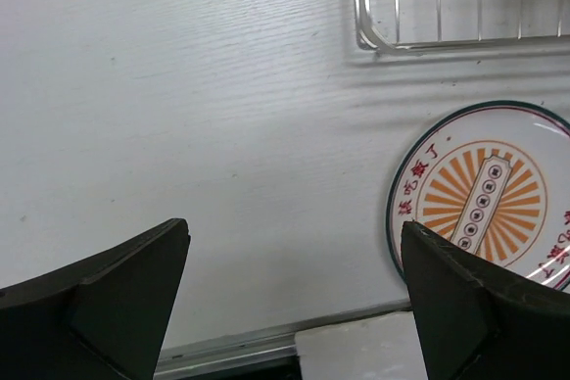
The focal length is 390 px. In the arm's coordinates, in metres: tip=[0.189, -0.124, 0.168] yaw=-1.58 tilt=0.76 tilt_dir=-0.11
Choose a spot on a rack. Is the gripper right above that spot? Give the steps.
Rack: at (425, 0)
Spot straight below the gripper: (282, 181)
Error right in the picture: about 0.109 m
Error up in the picture: about 0.139 m
Picture right, in the arm's axes = (cos(yaw), sin(yaw)) = (cos(-1.58), sin(-1.58)) = (-0.009, -1.000)
Picture up, in the arm's axes = (-sin(yaw), cos(yaw)) = (1.000, -0.009)
Move = error right * picture right + error up * picture up = 0.109 * (-0.009, -1.000) + 0.139 * (1.000, -0.009) = (0.138, -0.110) m
Target = tip + move = (0.189, -0.124) + (0.138, -0.110) = (0.327, -0.234) m
Distance to move = sqrt(0.138^2 + (-0.110)^2) = 0.176 m
Lined up (within 0.02 m)? 0.176 >= 0.02, so no
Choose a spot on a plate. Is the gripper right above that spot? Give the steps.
Plate: at (501, 177)
Spot straight below the gripper: (282, 181)
Error right in the picture: about 0.177 m
Error up in the picture: about 0.003 m
Picture right, in the arm's axes = (cos(yaw), sin(yaw)) = (cos(-1.58), sin(-1.58)) = (-0.009, -1.000)
Picture up, in the arm's axes = (-sin(yaw), cos(yaw)) = (1.000, -0.009)
Move = error right * picture right + error up * picture up = 0.177 * (-0.009, -1.000) + 0.003 * (1.000, -0.009) = (0.001, -0.177) m
Target = tip + move = (0.189, -0.124) + (0.001, -0.177) = (0.190, -0.301) m
Distance to move = sqrt(0.001^2 + (-0.177)^2) = 0.177 m
Lined up (within 0.02 m)? 0.177 >= 0.02, so no
